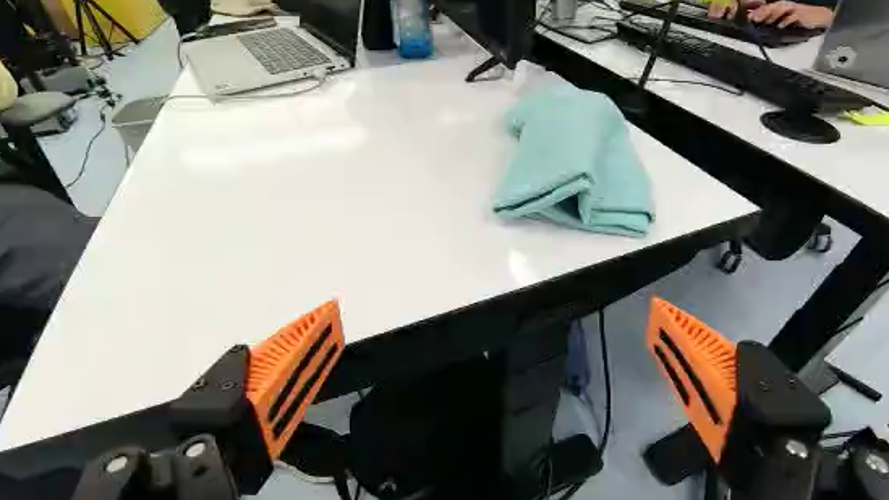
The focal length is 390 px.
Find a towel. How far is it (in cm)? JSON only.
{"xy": [570, 162], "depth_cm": 35.3}
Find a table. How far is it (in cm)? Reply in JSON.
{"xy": [344, 211], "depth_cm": 37.2}
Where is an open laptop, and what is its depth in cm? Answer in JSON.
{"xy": [280, 49], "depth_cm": 71.5}
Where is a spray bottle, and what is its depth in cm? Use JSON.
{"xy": [408, 0], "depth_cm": 66.8}
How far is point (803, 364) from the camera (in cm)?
66.1
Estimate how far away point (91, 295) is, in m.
0.284
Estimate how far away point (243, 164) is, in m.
0.433
